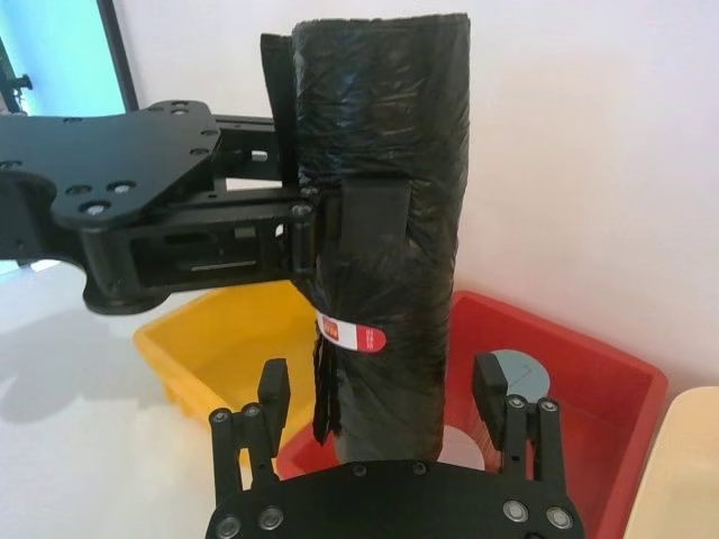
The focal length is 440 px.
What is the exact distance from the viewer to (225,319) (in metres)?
0.430

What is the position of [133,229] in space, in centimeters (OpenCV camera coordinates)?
(-5.7, -1.0, 10.9)

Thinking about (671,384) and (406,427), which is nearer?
(406,427)

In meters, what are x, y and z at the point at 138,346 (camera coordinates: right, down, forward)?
(-0.186, 0.064, 0.367)

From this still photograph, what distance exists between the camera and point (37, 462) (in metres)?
0.354

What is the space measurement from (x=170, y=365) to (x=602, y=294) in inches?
14.30

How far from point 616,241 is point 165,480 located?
40.2 cm

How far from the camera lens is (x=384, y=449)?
0.575 ft

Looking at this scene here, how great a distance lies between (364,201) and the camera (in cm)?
14.0

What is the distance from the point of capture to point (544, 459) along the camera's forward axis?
0.112 meters

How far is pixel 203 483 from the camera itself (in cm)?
33.8

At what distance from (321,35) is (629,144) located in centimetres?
29.0

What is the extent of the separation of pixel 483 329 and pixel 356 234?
32.2 cm

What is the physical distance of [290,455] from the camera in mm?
278

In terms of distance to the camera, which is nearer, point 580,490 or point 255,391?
point 580,490

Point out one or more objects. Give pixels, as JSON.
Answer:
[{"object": "red-and-white label band", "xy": [354, 332]}]

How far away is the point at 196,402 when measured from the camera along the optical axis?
326 mm

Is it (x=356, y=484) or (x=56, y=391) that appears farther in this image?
(x=56, y=391)
